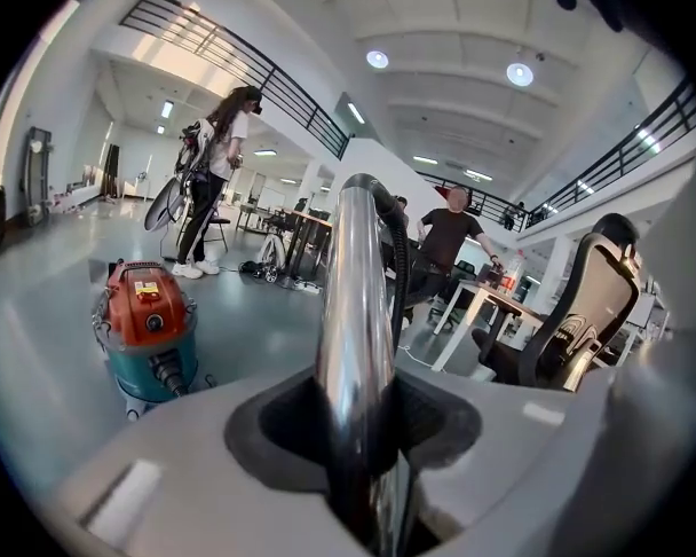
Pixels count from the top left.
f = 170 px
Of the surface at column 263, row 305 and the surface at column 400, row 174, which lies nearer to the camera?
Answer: surface at column 263, row 305
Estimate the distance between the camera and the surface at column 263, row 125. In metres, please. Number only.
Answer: 2.7
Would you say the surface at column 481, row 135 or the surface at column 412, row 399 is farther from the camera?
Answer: surface at column 481, row 135
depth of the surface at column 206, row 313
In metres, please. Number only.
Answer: 0.9
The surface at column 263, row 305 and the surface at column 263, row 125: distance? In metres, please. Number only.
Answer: 3.9
